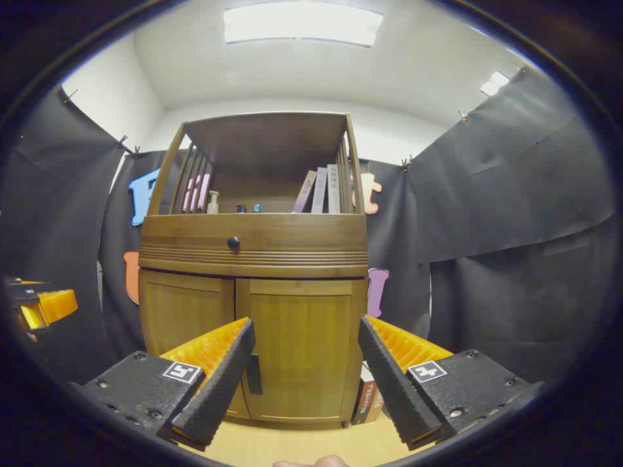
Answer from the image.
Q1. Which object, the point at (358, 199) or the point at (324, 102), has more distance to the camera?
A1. The point at (324, 102)

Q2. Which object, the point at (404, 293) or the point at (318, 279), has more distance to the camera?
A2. The point at (404, 293)

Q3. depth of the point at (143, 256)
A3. About 371 mm

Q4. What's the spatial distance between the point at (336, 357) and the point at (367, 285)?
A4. About 185 mm

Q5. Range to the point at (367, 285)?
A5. About 395 mm

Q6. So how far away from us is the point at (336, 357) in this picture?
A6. About 361 mm

